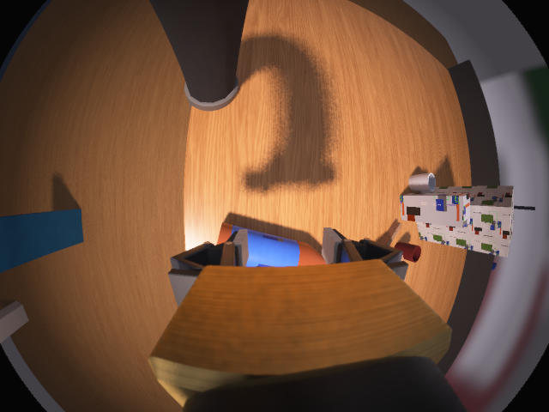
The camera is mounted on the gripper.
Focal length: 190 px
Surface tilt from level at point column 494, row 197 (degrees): 90°
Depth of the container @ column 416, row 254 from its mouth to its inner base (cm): 5.1 cm
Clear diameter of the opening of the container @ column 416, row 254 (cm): 3.4 cm
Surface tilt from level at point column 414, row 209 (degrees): 90°
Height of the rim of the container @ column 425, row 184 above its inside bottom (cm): 5.8 cm
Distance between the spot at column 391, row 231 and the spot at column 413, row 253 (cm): 7.1 cm
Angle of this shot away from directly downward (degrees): 14°
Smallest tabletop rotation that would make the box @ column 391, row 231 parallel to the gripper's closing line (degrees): 44°
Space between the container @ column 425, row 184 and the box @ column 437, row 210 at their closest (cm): 0.9 cm
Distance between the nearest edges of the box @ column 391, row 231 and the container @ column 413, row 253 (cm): 3.8 cm
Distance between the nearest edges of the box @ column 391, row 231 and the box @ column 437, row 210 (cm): 2.5 cm
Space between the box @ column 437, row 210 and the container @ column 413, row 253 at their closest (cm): 5.1 cm
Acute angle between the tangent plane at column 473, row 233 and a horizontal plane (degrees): 90°
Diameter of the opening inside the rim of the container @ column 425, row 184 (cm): 3.6 cm
